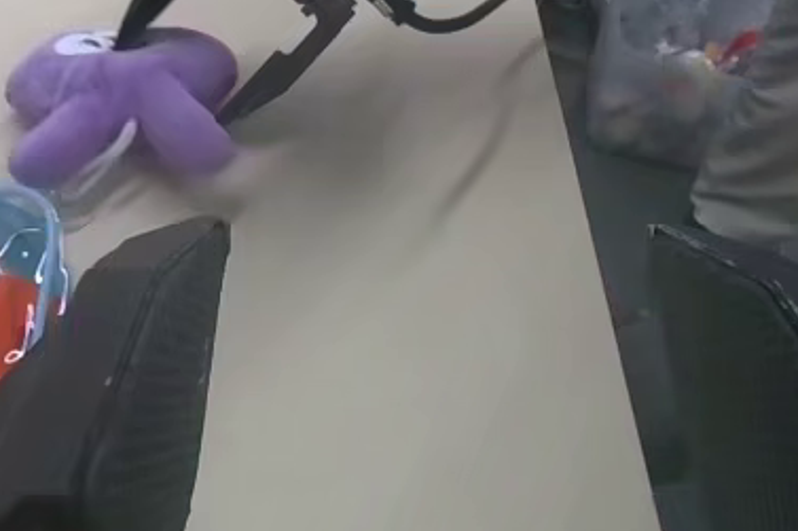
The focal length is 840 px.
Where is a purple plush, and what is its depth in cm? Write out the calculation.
Location: (75, 89)
Edge pixels: (16, 111), (217, 105)
Size in the image = sqrt((217 - 16)**2 + (111 - 105)**2) = 201 px
Physical size ~ 8.5 cm
Depth = focal length * physical size / size in the image = 840 * 8.5 / 201 = 35.5 cm
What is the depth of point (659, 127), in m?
1.199
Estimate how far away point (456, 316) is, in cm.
32.6
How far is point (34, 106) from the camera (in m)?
0.355
